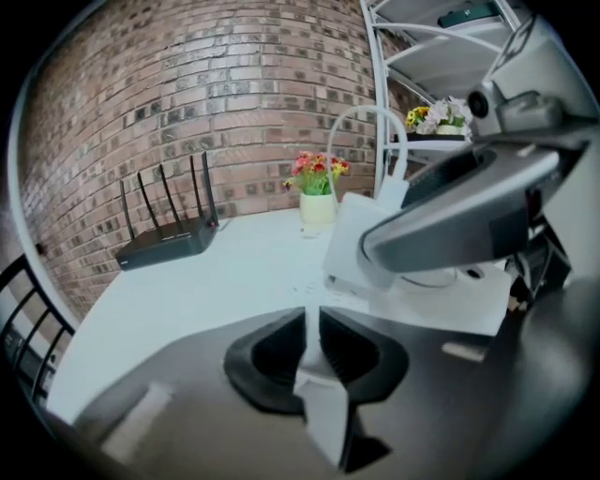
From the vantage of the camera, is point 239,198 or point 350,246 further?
point 239,198

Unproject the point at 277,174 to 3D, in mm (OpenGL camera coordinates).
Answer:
(-92, 223, -463)

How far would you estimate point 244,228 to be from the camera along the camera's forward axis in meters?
0.37

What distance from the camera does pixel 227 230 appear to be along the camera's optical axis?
0.37 meters

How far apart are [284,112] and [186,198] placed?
44.2 cm

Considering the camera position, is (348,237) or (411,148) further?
(411,148)

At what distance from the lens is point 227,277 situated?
0.20m

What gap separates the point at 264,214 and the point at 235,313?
382 millimetres

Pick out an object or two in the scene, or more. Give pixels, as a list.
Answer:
- power strip (316, 383)

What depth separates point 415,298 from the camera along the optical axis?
145 millimetres

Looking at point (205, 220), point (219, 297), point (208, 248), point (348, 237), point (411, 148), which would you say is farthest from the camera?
point (411, 148)

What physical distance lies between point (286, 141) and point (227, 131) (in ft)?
0.64

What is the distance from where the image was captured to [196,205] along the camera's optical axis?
41.2 centimetres

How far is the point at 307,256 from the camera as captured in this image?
24.2 centimetres

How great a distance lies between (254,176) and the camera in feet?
1.45

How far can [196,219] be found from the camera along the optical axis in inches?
13.06

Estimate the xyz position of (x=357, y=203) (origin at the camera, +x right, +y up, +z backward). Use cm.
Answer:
(3.1, 2.0, -7.6)

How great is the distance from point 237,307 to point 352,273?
140mm
